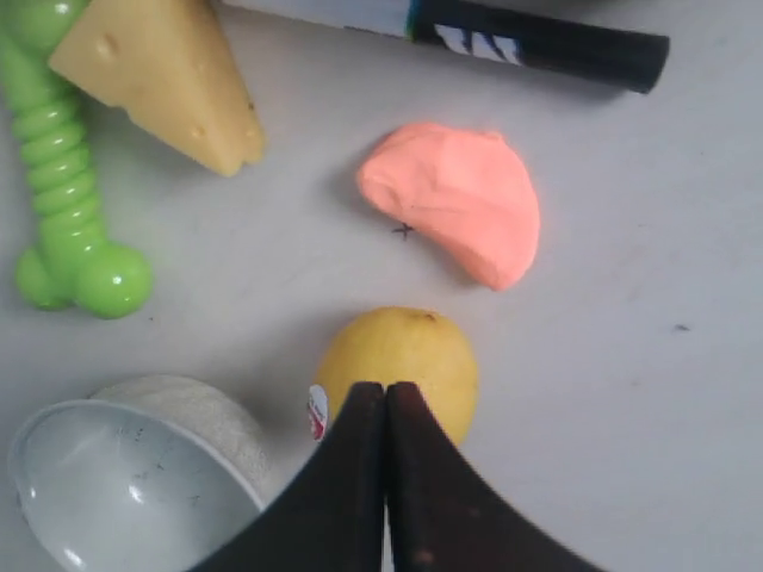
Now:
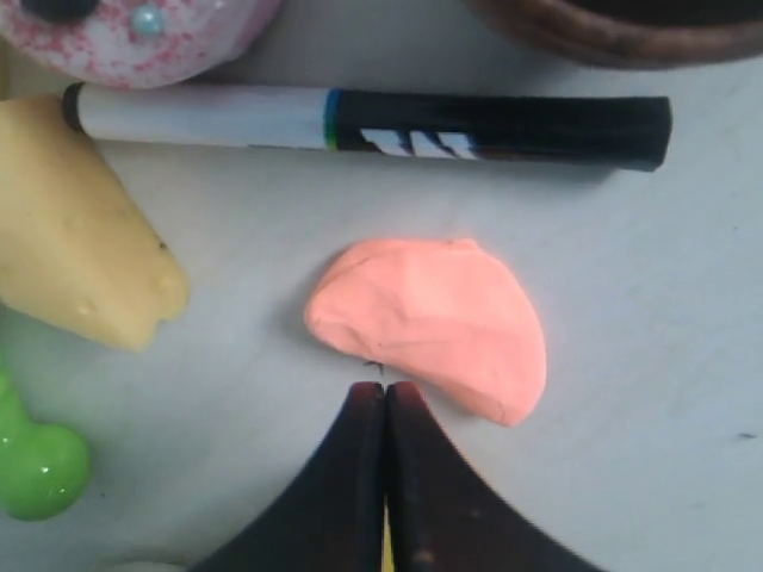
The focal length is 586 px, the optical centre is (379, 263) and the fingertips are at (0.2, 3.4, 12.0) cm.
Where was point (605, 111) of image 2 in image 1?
[620, 37]
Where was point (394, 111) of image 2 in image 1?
[463, 14]
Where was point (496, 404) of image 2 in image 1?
[492, 269]
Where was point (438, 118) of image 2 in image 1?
[496, 27]
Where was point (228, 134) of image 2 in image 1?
[330, 13]
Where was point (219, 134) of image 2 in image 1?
[323, 12]
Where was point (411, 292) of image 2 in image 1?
[445, 167]
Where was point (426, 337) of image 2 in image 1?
[448, 205]
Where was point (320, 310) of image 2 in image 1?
[370, 172]
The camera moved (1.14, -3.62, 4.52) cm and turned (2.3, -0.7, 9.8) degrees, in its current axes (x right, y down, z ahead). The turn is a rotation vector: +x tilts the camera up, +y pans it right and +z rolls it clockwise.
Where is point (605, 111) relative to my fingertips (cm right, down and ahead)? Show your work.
Same point in image 1: (620, 37)
Lens distortion: small
With the camera's turn undone = (620, 37) rotated by (-2.3, 0.7, -9.8) degrees = (585, 25)
Parallax in y = 25 - 111 = -86 px
Pixels from centre = 25 - 263 = -238 px
Depth = (focal length · move down - pixels from centre · move ahead) / parallax = (586 · (-3.62) - (-238) · 4.52) / (-86) = (-2121.32 - (-1075.76)) / (-86) = -1045.56 / (-86) = 12.2 cm
Right of the camera = (x - centre x) · depth / focal length = (605 - 379) · 12.2 / 586 = 4.7 cm
Down from the camera = (y - centre y) · depth / focal length = (111 - 263) · 12.2 / 586 = -3.2 cm
Offset = (right, down, depth) - fingertips = (4.7, -3.2, 12.2) - (0.2, 3.4, 12.0) = (4.5, -6.6, 0.2) cm
Would closing now pinch that exact spot? no
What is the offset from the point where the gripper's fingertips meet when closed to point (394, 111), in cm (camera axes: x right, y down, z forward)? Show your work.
Same point in image 1: (463, 14)
Lens distortion: small
With the camera's turn undone = (463, 14) rotated by (-2.3, 0.7, -9.8) degrees = (428, 30)
Parallax in y = 30 - 111 = -81 px
Pixels from centre = 30 - 263 = -233 px
Depth = (focal length · move down - pixels from centre · move ahead) / parallax = (586 · (-3.62) - (-233) · 4.52) / (-81) = (-2121.32 - (-1053.16)) / (-81) = -1068.16 / (-81) = 13.2 cm
Right of the camera = (x - centre x) · depth / focal length = (394 - 379) · 13.2 / 586 = 0.3 cm
Down from the camera = (y - centre y) · depth / focal length = (111 - 263) · 13.2 / 586 = -3.4 cm
Offset = (right, down, depth) - fingertips = (0.3, -3.4, 13.2) - (0.2, 3.4, 12.0) = (0.1, -6.8, 1.2) cm
Would closing now pinch that exact spot? no
